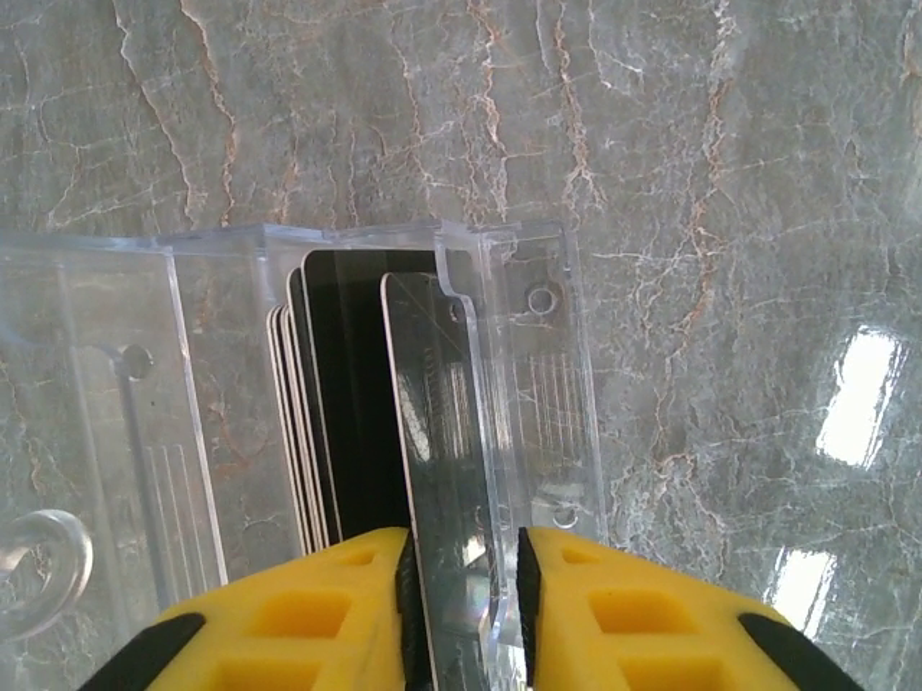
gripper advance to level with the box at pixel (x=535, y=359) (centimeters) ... 7.2
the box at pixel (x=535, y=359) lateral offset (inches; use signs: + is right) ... 0.7
